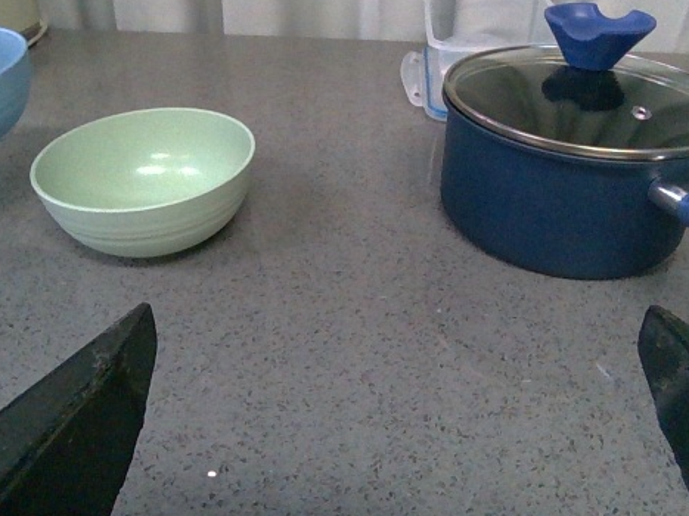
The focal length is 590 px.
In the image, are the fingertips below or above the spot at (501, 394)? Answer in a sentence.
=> In the image, the fingertips are above the spot at (501, 394).
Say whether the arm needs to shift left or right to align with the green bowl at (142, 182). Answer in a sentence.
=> Aligning the TCP with the green bowl at (142, 182) requires a shift to the left.
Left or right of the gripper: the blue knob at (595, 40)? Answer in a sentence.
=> Relative to my fingers, the blue knob at (595, 40) is on my right.
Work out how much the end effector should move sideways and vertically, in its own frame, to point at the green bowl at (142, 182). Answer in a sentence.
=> To center the green bowl at (142, 182) on the tool axis, the gripper moves 150 mm left and 138 mm down.
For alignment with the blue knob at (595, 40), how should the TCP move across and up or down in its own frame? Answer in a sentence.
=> Aligning the claw with the blue knob at (595, 40) in the gripper's frame takes 135 mm right and 23 mm down.
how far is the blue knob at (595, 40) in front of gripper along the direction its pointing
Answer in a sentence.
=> The remaining forward travel before the fingers are even with the blue knob at (595, 40) is 251 mm.
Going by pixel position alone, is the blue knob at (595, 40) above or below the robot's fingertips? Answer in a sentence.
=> In the photo, the blue knob at (595, 40) is above the robot's fingertips.
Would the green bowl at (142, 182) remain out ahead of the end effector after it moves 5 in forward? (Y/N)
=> Y.
